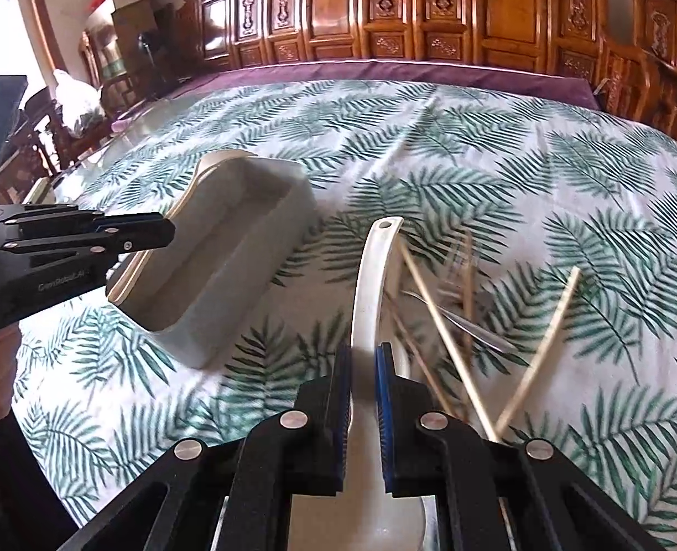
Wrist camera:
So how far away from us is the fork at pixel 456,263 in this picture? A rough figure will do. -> 0.28 m
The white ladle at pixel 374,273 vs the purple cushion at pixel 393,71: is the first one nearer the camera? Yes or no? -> Yes
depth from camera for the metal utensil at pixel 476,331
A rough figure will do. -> 0.23 m
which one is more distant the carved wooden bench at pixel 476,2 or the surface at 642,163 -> The carved wooden bench at pixel 476,2
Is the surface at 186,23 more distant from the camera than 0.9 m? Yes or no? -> Yes
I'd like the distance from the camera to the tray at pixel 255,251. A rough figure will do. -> 0.27 m
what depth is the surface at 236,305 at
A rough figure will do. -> 0.26 m
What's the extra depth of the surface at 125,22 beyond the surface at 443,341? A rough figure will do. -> 1.00 m
